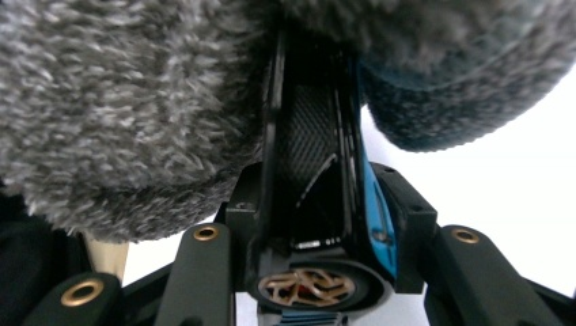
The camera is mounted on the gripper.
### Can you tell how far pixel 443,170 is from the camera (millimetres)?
approximately 216 millimetres

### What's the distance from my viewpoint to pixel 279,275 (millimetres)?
approximately 69 millimetres

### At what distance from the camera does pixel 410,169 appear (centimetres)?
approximately 21.8 centimetres

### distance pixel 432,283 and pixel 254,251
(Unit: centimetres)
approximately 4.2 centimetres

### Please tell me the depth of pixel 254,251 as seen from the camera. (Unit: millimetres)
approximately 69 millimetres

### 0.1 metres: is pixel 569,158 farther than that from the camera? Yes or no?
yes

